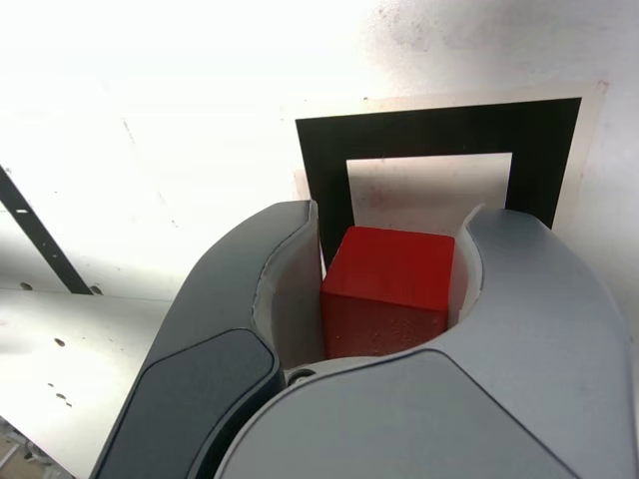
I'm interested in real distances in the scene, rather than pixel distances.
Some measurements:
How far are the point at <366, 143> and the point at <204, 288> from each other?
Answer:
9.2 centimeters
The point at <204, 288> or the point at <366, 143>, which one's closer?
Answer:
the point at <204, 288>
I need to know which of the point at <415, 193> and the point at <114, 182> is farther from the camera.
Answer:
the point at <114, 182>
Camera distance of the point at <202, 168>?
Answer:
17.6 centimeters
Would the point at <60, 72> be more than 9.9 centimeters from the camera in this shot?
Answer:
yes
